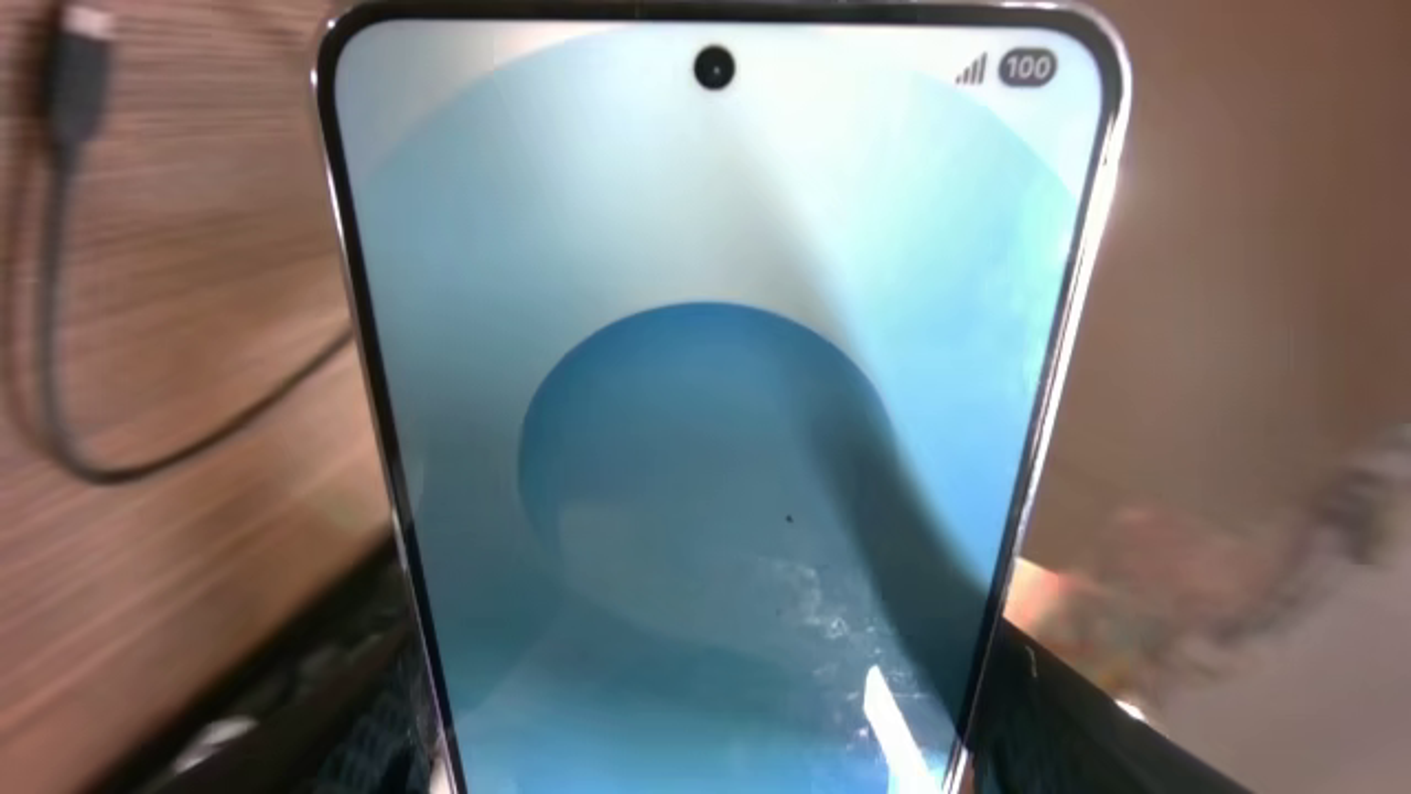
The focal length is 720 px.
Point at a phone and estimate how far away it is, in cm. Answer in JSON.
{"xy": [722, 219], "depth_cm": 6.6}
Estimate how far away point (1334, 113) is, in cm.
65.3
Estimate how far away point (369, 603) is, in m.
0.48
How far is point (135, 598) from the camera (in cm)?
29.7
